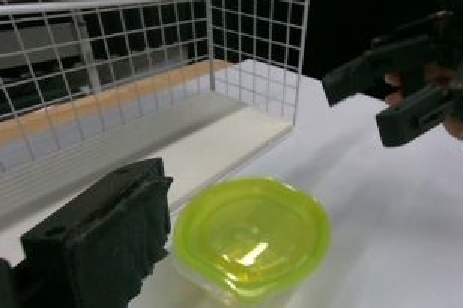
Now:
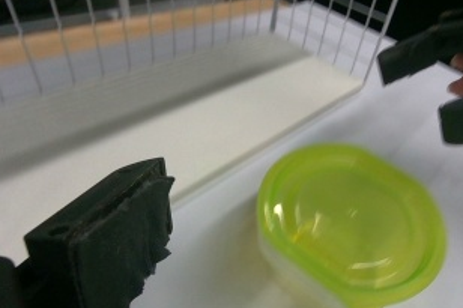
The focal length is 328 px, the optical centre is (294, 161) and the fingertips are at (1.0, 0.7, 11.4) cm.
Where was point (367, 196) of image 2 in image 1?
[270, 214]
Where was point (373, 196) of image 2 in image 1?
[274, 213]
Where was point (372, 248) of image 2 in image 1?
[270, 253]
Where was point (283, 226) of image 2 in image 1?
[198, 251]
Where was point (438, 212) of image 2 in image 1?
[325, 213]
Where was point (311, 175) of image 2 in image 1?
[222, 205]
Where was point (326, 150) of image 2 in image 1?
[236, 183]
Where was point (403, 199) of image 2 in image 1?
[299, 209]
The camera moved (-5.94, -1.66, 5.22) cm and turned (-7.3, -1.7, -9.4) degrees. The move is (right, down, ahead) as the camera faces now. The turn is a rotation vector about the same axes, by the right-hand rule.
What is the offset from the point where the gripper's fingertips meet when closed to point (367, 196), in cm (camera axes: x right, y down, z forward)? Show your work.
Match in image 1: (270, 214)
Lens distortion: small
Corrected for the turn = (270, 214) rotated by (7.3, 1.7, 9.4) degrees = (275, 168)
Shift in x = 275 - 367 = -92 px
Pixels from centre = 275 - 294 = -19 px
Depth = (focal length * move right - pixels from centre * move ahead) / shift = (328 * (-5.94) - (-19) * 5.22) / (-92) = (-1948.32 - (-99.18)) / (-92) = -1849.14 / (-92) = 20.1 cm
Right of the camera = (x - centre x) * depth / focal length = (367 - 294) * 20.1 / 328 = 4.5 cm
Down from the camera = (y - centre y) * depth / focal length = (196 - 161) * 20.1 / 328 = 2.1 cm
From the fingertips = (right, down, depth) - fingertips = (4.5, 2.1, 20.1) - (1.0, 0.7, 11.4) = (3.5, 1.4, 8.7) cm
Between the fingers? no
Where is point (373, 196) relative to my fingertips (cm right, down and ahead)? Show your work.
Match in image 1: (274, 213)
Lens distortion: small
Corrected for the turn = (274, 213) rotated by (7.3, 1.7, 9.4) degrees = (279, 168)
Shift in x = 279 - 373 = -94 px
Pixels from centre = 279 - 294 = -15 px
Depth = (focal length * move right - pixels from centre * move ahead) / shift = (328 * (-5.94) - (-15) * 5.22) / (-94) = (-1948.32 - (-78.3)) / (-94) = -1870.02 / (-94) = 19.9 cm
Right of the camera = (x - centre x) * depth / focal length = (373 - 294) * 19.9 / 328 = 4.8 cm
Down from the camera = (y - centre y) * depth / focal length = (196 - 161) * 19.9 / 328 = 2.1 cm
From the fingertips = (right, down, depth) - fingertips = (4.8, 2.1, 19.9) - (1.0, 0.7, 11.4) = (3.8, 1.4, 8.5) cm
Between the fingers? no
